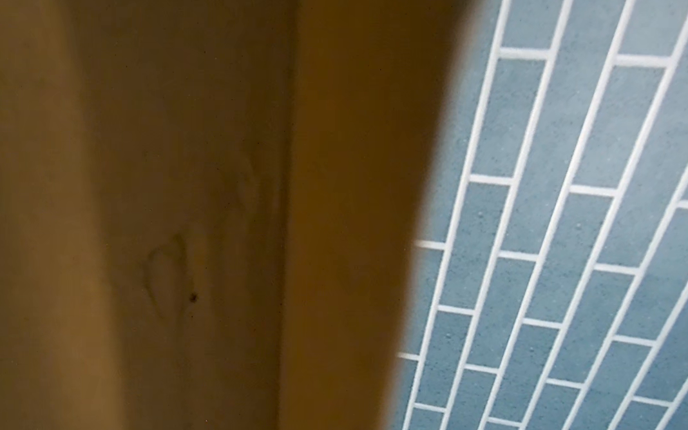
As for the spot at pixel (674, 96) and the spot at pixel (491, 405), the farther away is the spot at pixel (491, 405).
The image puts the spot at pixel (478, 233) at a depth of 43.3 cm.
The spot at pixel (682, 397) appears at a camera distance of 47.3 cm.
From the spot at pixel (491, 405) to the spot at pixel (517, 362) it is 6.1 cm.
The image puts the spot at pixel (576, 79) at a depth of 38.8 cm.
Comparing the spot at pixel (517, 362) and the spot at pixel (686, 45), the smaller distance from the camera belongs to the spot at pixel (686, 45).
